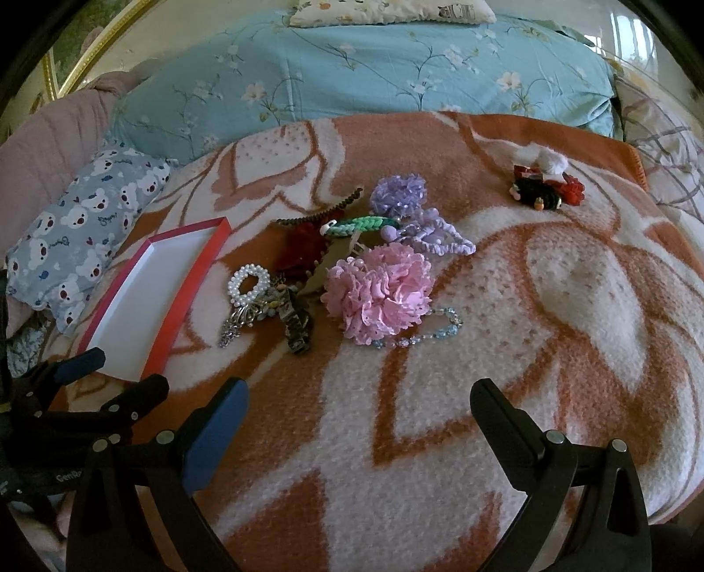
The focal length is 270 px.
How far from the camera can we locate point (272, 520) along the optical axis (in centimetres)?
12.9

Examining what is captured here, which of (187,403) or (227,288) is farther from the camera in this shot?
(227,288)

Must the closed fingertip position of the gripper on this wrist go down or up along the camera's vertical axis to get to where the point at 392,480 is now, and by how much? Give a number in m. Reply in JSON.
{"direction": "down", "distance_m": 0.068}

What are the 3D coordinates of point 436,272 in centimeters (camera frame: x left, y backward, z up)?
(-7.6, -25.0, 3.0)

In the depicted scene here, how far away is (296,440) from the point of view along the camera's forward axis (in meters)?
0.165

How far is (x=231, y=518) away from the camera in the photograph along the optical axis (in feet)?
0.441

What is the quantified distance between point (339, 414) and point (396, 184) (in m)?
0.279

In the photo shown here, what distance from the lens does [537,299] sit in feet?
0.663

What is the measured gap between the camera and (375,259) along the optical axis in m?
0.227

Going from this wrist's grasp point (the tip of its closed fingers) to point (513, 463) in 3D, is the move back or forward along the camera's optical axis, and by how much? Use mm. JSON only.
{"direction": "back", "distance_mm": 64}

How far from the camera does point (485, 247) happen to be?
25.2 centimetres

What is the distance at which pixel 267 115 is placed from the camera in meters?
0.492

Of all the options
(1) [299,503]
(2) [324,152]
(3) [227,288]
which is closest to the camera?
(1) [299,503]

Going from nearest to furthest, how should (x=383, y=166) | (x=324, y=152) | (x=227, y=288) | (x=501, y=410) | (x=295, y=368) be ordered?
(x=501, y=410), (x=295, y=368), (x=227, y=288), (x=383, y=166), (x=324, y=152)

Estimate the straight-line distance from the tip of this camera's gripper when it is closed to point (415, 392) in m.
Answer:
0.060

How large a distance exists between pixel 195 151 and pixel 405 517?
0.821 metres

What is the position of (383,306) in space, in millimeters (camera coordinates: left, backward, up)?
(-19, -190, -2)

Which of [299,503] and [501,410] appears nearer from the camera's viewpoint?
[501,410]

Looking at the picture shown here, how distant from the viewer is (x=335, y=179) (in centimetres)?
43.5

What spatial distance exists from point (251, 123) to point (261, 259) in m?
0.415

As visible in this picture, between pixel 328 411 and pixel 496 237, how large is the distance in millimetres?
236

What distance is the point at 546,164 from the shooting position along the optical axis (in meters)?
0.310

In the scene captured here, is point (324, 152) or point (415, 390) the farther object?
point (324, 152)

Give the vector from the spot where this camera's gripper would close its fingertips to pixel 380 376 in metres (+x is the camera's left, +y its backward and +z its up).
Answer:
(-0.016, -0.055, -0.014)

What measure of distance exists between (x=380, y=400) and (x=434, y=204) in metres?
0.258

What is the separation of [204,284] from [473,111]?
2.030 ft

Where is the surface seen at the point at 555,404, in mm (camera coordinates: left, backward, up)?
(-129, -134, -66)
